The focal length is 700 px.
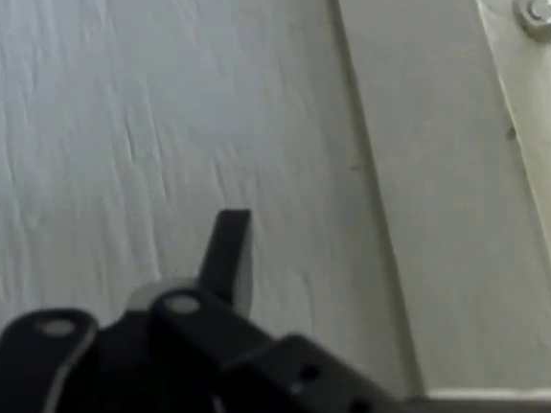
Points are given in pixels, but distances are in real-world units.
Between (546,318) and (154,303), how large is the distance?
0.14 meters

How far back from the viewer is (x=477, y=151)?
22.6 cm

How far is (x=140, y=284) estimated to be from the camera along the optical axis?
0.701 ft

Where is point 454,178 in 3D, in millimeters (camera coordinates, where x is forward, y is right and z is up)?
(223, 58, 9)

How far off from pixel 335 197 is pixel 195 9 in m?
0.08

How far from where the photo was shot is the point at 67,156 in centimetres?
22.1

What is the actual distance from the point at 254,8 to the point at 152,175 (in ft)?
0.22

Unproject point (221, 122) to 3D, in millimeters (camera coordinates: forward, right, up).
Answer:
(228, -17, 28)

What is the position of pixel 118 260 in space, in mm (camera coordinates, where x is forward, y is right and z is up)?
(215, -47, -16)

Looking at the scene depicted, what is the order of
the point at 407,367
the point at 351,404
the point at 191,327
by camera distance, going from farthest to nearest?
the point at 407,367
the point at 191,327
the point at 351,404

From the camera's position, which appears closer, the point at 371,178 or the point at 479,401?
the point at 479,401

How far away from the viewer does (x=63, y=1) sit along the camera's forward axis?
9.19 inches

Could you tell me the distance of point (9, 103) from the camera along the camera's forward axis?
0.733 ft

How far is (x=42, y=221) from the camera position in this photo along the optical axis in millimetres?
216

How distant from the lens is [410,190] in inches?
8.76

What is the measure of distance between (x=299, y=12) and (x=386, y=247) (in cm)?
8.6

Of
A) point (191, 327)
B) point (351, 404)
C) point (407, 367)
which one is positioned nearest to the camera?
point (351, 404)

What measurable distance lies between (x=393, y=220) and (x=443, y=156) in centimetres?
2.7

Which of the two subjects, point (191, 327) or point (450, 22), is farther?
point (450, 22)

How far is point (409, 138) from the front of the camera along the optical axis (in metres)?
0.23

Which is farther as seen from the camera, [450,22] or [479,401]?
[450,22]

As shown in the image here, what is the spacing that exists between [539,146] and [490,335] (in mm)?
67

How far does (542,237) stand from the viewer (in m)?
0.22
